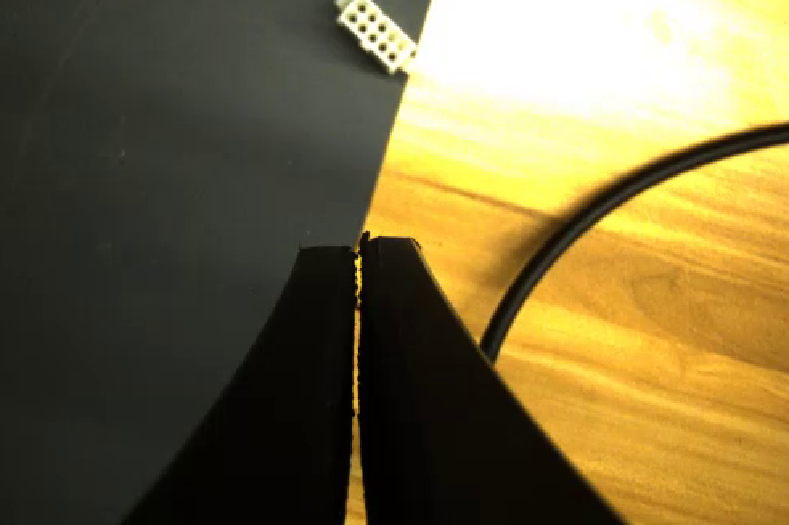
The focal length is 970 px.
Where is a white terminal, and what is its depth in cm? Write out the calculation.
Pixel: (378, 36)
Edges: (360, 47), (388, 18)
Size in the image = √((388 - 360)² + (47 - 18)²) = 40 px
Physical size ≈ 1.1 cm
Depth = focal length · physical size / size in the image = 970 · 1.1 / 40 = 26.7 cm
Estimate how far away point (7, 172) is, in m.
0.266
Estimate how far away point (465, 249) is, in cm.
28.3
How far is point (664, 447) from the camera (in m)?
0.298
